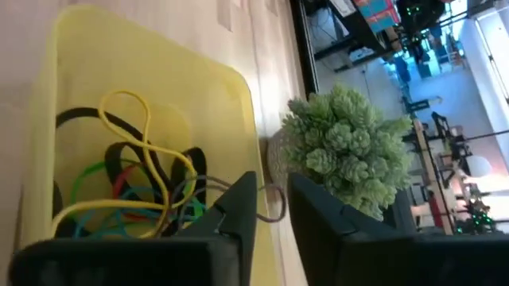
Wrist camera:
Test item: indicate whether the yellow bin at (108, 56) is located left or right of the gripper.
A: right B: left
B
Does the TCP fall short of the yellow bin at (108, 56) after 3 centimeters along its heading?
A: No B: Yes
B
wrist cam says up or down from the gripper's centerline for the yellow bin at (108, 56)?
A: down B: up
B
